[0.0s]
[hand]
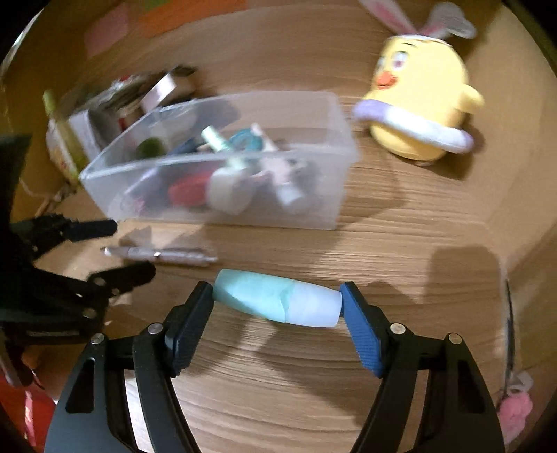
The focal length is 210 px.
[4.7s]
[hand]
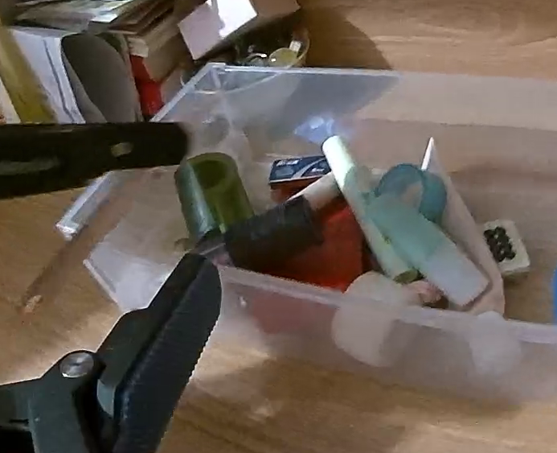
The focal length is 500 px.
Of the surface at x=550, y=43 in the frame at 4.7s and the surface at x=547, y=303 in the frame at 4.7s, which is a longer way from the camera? surface at x=550, y=43 in the frame at 4.7s
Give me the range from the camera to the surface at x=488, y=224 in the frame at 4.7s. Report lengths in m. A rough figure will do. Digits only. 0.25
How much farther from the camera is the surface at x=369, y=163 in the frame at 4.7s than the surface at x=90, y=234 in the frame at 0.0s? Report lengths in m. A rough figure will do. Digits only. 0.19
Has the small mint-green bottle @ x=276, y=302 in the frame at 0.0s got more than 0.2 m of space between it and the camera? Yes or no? no
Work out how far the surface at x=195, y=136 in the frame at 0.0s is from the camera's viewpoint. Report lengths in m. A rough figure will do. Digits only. 0.28
